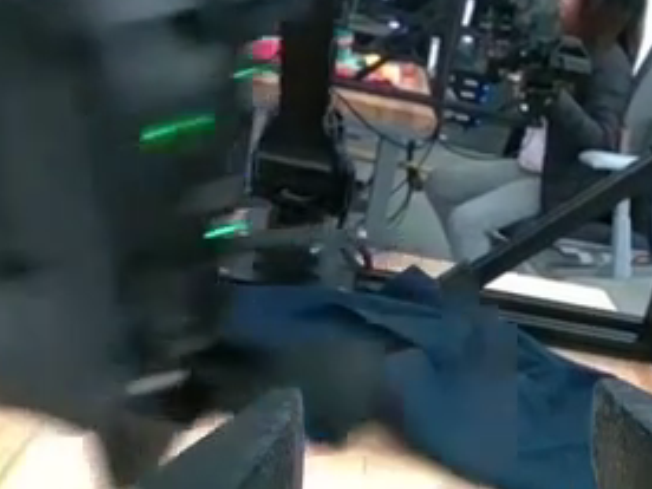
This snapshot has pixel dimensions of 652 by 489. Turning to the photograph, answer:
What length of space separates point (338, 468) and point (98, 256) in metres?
0.320

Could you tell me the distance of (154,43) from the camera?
0.699 ft

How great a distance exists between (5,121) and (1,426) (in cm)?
33.5

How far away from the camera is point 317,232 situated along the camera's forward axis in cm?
69.5

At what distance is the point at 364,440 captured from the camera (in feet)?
1.725

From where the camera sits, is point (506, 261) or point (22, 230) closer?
point (22, 230)

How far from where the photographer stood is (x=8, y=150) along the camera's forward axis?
198 mm

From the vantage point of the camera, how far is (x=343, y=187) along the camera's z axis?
2.142 ft

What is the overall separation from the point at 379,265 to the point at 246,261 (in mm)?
142

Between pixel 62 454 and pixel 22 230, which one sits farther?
pixel 62 454

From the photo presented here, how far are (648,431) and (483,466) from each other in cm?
44.0

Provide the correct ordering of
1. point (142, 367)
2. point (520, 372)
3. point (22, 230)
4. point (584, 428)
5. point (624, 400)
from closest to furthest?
point (624, 400)
point (22, 230)
point (142, 367)
point (584, 428)
point (520, 372)

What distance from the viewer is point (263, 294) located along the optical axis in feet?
2.172

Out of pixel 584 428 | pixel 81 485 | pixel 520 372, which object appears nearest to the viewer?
pixel 81 485

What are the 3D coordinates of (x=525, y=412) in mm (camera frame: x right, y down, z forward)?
(155, 130, 580)

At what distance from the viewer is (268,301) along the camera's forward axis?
0.652 metres

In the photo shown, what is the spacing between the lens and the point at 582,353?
72.2 cm

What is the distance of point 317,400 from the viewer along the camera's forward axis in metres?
0.286

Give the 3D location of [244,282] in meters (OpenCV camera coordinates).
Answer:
(-0.073, 0.035, 0.698)

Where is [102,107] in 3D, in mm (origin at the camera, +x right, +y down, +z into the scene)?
(-54, -33, 193)

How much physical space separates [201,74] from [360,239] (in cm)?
51.5

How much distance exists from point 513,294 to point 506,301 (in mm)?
23

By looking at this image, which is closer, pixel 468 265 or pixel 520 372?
pixel 520 372
